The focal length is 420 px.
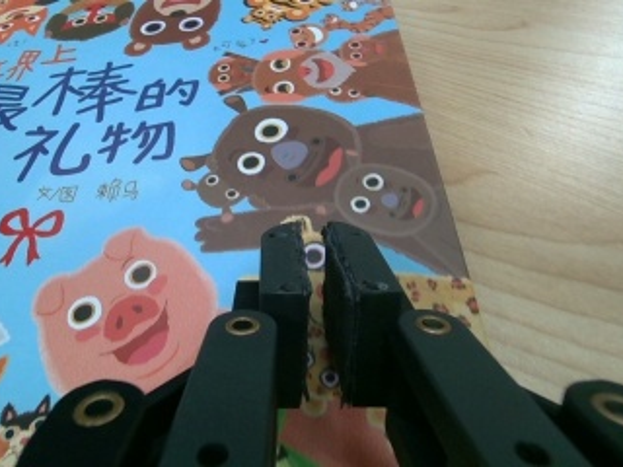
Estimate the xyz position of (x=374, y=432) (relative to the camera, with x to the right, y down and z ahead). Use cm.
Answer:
(1.2, 3.9, 8.3)

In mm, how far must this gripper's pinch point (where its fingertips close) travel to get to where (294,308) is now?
40

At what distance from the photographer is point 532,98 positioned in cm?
17.7

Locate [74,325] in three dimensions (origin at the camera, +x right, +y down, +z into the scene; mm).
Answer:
(-66, 26, 111)

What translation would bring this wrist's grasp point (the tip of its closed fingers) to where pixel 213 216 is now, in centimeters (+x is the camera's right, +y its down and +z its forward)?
(-3.0, -1.4, 1.6)

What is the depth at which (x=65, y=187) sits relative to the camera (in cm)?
13.8

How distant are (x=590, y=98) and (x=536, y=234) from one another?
0.238 feet

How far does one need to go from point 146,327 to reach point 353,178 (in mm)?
76

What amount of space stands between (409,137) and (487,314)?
6.0 centimetres

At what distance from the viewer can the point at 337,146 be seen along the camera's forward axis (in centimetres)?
14.2

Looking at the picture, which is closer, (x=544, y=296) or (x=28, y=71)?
(x=544, y=296)

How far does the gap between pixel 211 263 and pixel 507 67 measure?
157mm

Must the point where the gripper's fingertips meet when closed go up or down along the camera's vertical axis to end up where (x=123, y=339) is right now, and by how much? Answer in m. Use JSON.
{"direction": "down", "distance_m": 0.020}

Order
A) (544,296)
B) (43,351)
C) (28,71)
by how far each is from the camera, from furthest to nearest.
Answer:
(28,71) → (544,296) → (43,351)

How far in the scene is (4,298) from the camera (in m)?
0.116

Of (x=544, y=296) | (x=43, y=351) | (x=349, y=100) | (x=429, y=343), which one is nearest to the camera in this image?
(x=429, y=343)

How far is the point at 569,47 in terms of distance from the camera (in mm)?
193

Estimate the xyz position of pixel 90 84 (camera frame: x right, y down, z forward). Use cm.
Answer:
(-9.2, -6.2, 16.8)

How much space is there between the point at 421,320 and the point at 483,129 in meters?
0.121

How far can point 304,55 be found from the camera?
17.0 centimetres

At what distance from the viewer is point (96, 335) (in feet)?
0.360

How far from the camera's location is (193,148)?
0.145 metres

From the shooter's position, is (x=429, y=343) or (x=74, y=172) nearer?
(x=429, y=343)

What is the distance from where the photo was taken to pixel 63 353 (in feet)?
0.352

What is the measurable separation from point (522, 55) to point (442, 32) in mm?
38

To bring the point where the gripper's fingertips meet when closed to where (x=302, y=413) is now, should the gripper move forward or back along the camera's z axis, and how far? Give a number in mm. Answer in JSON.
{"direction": "back", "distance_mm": 27}

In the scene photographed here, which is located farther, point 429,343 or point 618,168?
point 618,168
